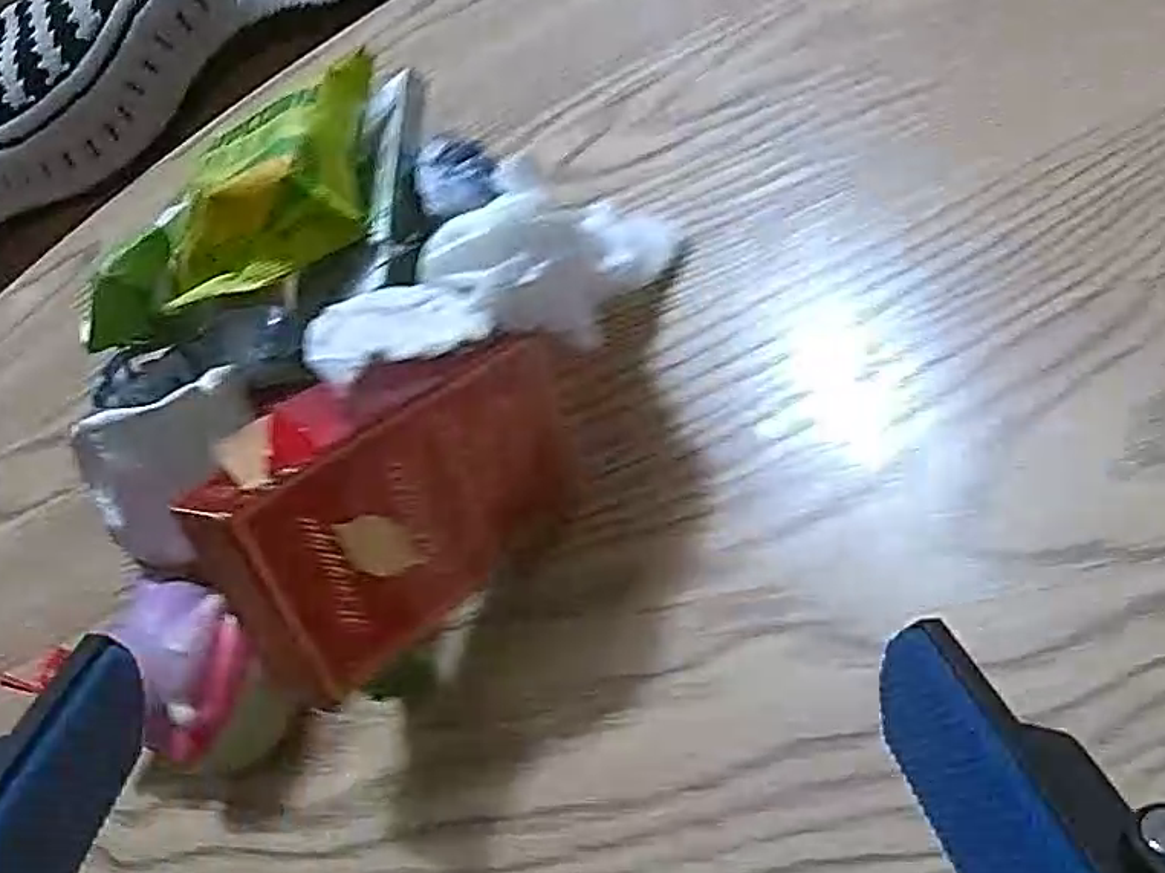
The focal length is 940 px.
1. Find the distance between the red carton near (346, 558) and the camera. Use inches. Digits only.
7.9
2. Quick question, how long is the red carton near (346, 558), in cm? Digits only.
9.0
